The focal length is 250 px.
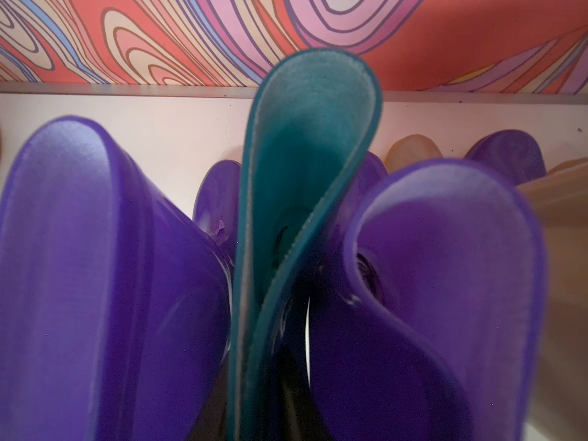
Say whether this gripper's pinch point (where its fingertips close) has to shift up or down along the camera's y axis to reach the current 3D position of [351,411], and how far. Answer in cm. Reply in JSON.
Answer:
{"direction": "down", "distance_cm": 2.4}

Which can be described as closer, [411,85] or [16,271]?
[16,271]

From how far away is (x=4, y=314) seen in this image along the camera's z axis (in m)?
0.063

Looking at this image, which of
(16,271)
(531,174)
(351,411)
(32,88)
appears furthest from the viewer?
(32,88)

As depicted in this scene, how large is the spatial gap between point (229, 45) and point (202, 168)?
170mm

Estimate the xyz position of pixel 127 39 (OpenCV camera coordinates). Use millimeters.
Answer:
(-247, -251, 334)

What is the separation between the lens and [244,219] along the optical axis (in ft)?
0.228

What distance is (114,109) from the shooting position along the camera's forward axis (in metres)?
0.376

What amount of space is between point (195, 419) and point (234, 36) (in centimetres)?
40.5

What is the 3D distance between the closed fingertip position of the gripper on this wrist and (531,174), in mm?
368

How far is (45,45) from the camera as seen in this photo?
0.338 metres

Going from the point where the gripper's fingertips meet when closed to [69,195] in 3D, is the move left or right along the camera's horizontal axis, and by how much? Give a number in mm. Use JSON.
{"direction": "left", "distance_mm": 61}

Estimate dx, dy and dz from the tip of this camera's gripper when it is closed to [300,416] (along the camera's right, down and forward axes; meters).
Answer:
(0.014, -0.007, -0.035)

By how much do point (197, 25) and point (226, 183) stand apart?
210mm

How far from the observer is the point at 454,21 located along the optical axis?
0.329 meters

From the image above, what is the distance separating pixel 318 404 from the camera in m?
0.068

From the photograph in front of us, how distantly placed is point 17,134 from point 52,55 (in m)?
0.138

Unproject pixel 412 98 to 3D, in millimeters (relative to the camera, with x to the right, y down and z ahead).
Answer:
(176, -173, 404)

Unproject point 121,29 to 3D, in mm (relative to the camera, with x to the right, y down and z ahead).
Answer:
(-247, -256, 321)

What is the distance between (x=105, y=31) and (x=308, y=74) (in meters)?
0.423

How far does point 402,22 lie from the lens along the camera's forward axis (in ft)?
1.073

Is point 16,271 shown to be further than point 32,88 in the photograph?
No

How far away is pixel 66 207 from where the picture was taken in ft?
0.236

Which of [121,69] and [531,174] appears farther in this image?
[121,69]

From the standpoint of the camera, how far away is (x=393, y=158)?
0.344m

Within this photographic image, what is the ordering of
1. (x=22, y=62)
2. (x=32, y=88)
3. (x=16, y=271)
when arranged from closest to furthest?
(x=16, y=271) → (x=22, y=62) → (x=32, y=88)

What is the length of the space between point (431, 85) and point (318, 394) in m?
0.463
